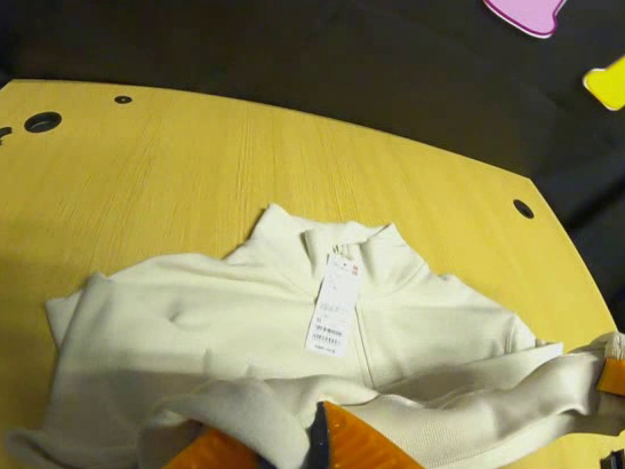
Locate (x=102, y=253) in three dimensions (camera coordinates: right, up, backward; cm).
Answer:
(-20.2, -1.9, -31.0)

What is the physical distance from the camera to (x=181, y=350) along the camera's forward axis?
0.251m

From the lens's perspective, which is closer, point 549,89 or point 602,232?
point 549,89

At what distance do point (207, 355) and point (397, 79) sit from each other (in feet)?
1.635

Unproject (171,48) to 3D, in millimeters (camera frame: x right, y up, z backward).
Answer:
(-198, 307, -437)

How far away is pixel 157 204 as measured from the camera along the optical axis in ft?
1.209

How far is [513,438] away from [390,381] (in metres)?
0.165

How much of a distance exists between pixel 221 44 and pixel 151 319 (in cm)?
42.3

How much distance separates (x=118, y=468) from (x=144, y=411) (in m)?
0.055

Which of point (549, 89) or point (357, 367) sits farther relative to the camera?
point (549, 89)

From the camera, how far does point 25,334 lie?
0.229 metres

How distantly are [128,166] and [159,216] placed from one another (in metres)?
0.098

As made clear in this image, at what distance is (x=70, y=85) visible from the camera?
457 mm

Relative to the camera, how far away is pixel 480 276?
443 millimetres

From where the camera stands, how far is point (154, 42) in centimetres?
42.3

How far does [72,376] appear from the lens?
0.207m

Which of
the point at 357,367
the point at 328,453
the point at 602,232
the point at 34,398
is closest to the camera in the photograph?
the point at 328,453

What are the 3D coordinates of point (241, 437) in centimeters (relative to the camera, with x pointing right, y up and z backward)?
(-2.3, -7.7, -10.3)

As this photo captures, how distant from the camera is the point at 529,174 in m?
0.683

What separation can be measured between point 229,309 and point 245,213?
0.136 m

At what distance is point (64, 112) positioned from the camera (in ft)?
1.361

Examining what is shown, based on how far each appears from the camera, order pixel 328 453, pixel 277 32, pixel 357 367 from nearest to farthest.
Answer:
1. pixel 328 453
2. pixel 357 367
3. pixel 277 32
